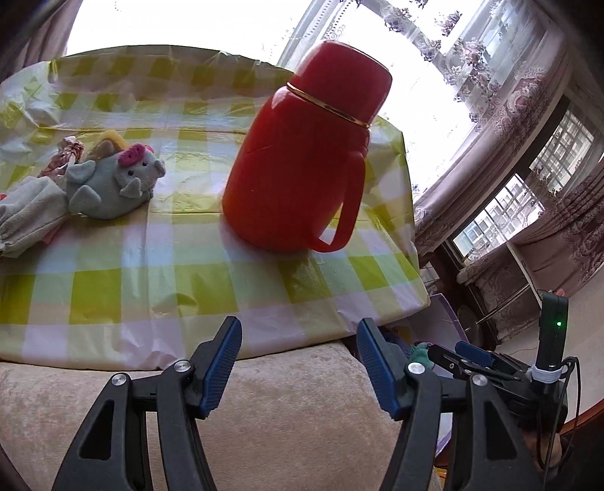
(1) need distance the point at (x=275, y=347) to the point at (x=192, y=229)
(in cm) Answer in JSON.
Solution: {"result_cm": 15.4}
(2) camera to the point at (x=475, y=295) distance pls
(in cm) Answer in JSON.
Solution: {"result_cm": 162.4}
(3) Estimate the distance between the camera and the point at (x=150, y=280). (in cm) Answer in JSON.
Solution: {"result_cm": 18.3}
